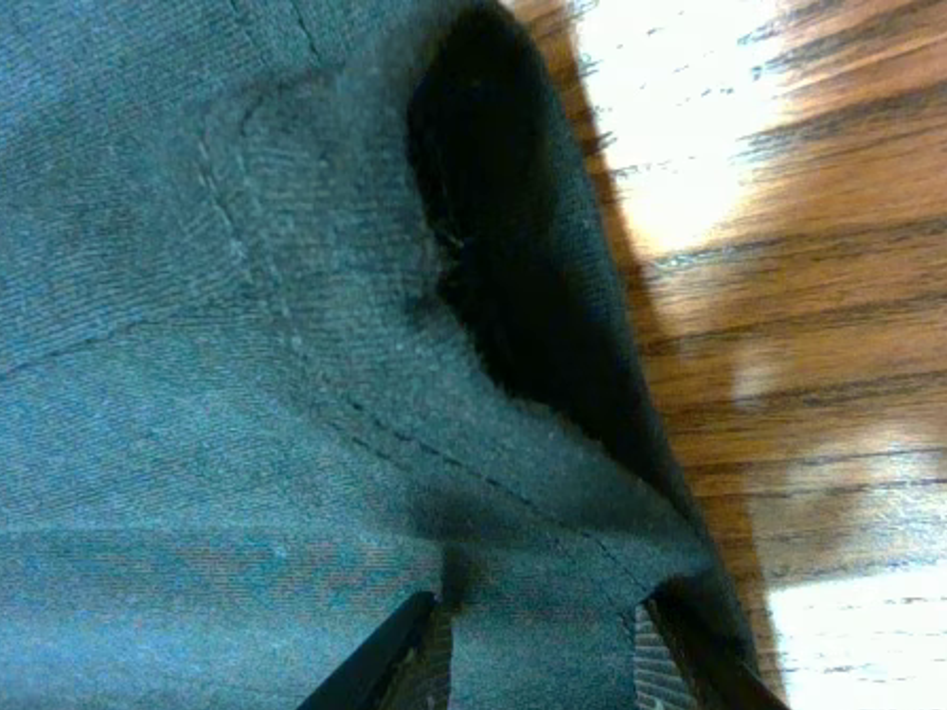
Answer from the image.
- gap fingertips the black fabric near [259, 395]: 5 cm
